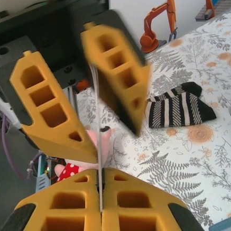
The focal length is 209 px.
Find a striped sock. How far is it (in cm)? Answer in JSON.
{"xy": [179, 109], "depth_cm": 45.8}
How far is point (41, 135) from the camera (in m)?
0.099
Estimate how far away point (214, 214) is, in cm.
30.4
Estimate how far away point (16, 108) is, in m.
0.101
